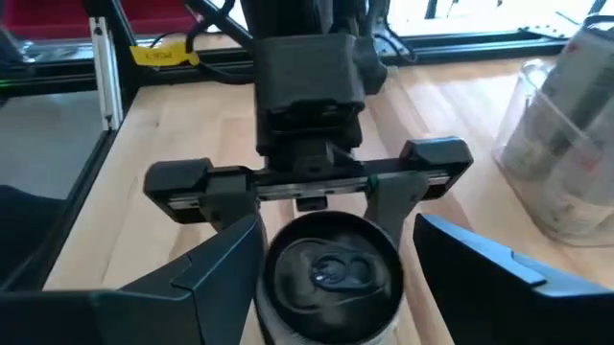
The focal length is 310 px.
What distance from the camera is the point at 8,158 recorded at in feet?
1.265

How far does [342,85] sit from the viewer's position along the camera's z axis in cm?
14.0

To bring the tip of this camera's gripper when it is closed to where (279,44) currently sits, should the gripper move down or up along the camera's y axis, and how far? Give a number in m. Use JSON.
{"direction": "up", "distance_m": 0.077}

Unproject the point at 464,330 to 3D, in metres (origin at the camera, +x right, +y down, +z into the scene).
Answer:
(0.038, 0.040, 0.078)

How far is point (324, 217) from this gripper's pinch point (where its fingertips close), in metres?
0.022

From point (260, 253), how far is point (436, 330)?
0.685 ft

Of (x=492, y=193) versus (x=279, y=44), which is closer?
(x=279, y=44)

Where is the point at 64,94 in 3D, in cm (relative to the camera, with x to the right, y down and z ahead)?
(-38.9, -12.3, 48.3)

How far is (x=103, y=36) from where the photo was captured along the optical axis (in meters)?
0.414

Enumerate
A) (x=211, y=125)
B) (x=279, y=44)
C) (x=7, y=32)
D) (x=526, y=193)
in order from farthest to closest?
(x=7, y=32) → (x=211, y=125) → (x=526, y=193) → (x=279, y=44)

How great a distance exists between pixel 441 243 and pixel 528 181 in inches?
12.11

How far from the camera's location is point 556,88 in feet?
0.916

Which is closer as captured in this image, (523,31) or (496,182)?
(496,182)

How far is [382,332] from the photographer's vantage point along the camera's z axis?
4.15 inches

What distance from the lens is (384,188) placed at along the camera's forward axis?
168mm

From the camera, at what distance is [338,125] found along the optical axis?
0.169 metres

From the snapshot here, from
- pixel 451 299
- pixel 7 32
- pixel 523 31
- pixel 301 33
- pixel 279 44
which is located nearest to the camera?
pixel 451 299

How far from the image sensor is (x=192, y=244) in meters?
0.300

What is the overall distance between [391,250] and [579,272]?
0.872 ft

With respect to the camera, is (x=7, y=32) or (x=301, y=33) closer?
(x=301, y=33)

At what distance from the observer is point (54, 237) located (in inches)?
12.00

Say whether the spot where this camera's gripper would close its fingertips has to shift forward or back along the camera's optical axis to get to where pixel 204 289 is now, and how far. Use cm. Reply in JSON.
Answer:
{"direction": "back", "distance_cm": 4.7}

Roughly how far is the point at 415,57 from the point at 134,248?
490 millimetres

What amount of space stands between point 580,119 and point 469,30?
0.411 metres

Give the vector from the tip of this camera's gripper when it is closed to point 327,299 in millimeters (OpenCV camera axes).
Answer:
(-5, 27, 1)

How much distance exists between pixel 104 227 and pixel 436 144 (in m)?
0.323

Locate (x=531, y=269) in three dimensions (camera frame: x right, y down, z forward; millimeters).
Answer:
(47, 21, 66)
